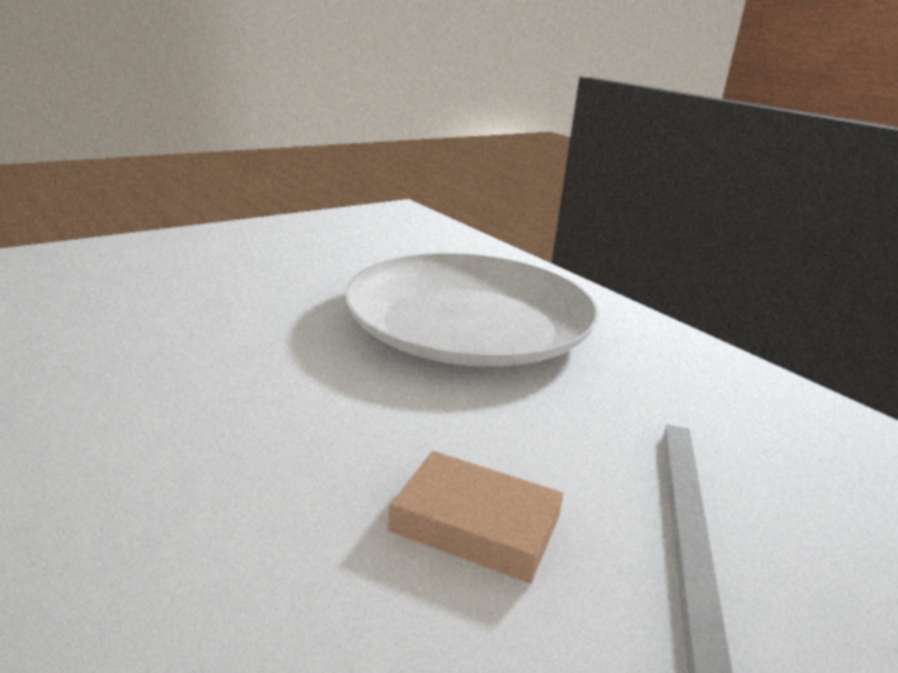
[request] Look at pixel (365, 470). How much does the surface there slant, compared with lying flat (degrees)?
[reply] 0
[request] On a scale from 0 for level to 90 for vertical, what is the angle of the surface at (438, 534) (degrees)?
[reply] 90
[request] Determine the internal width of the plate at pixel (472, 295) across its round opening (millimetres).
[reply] 182
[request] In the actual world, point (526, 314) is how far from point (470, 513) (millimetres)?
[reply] 253
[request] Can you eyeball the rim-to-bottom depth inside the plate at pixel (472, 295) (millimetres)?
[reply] 22
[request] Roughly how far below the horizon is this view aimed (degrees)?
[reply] 26
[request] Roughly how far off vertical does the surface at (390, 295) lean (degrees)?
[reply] 65
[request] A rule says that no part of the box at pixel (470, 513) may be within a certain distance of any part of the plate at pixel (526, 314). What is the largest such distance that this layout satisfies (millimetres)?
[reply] 90
